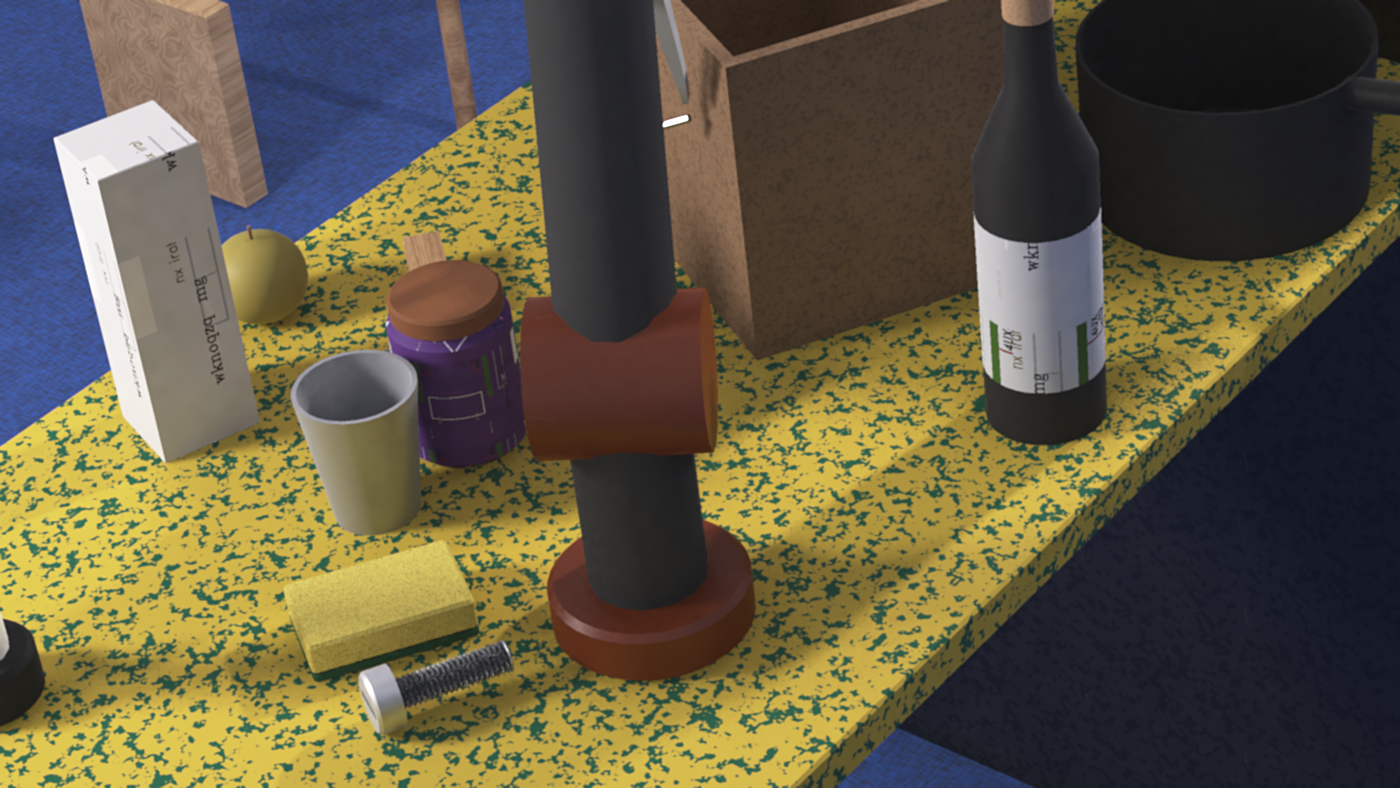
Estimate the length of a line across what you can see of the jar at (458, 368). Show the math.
True size ≈ 12.9 cm
Edges: (438, 262), (476, 465)
Size in pixels = √((476 - 438)² + (465 - 262)²) = 207 px
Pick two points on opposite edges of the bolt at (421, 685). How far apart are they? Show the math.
True size ≈ 9.0 cm
Edges: (364, 705), (511, 656)
Size in pixels = √((511 - 364)² + (705 - 656)²) = 155 px
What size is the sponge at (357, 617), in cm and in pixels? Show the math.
True size ≈ 10.3 cm
Edges: (296, 635), (466, 585)
Size in pixels = √((466 - 296)² + (635 - 585)²) = 177 px
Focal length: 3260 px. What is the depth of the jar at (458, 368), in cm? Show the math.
Distance = focal length · true size / size in pixels = 3260 · 12.9 / 207 = 203.2 cm
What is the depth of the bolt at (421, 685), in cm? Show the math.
Distance = focal length · true size / size in pixels = 3260 · 9.0 / 155 = 189.3 cm
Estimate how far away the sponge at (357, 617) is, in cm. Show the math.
Distance = focal length · true size / size in pixels = 3260 · 10.3 / 177 = 189.7 cm
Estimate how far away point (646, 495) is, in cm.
182.7
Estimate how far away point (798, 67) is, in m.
2.02
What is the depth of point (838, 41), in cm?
202.2
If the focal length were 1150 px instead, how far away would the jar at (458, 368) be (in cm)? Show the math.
Distance = focal length · true size / size in pixels = 1150 · 12.9 / 207 = 71.7 cm
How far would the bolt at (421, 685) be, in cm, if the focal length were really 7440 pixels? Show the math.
Distance = focal length · true size / size in pixels = 7440 · 9.0 / 155 = 432.0 cm
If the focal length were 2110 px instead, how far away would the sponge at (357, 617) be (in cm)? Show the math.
Distance = focal length · true size / size in pixels = 2110 · 10.3 / 177 = 122.8 cm
